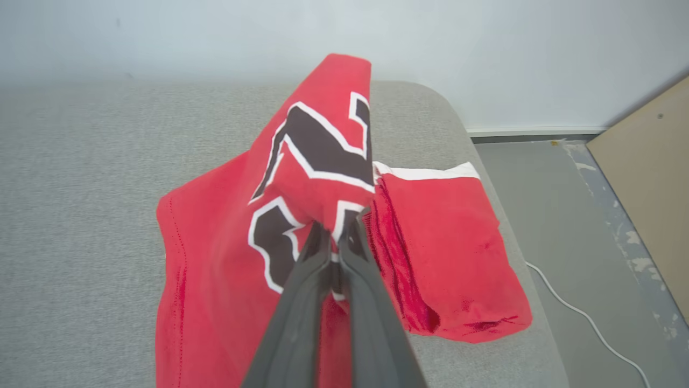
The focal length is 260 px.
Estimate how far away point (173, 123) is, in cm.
28.1
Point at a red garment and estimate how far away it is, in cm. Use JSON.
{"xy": [455, 291], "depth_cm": 20.4}
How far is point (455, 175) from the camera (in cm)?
27.5
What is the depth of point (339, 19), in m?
0.40
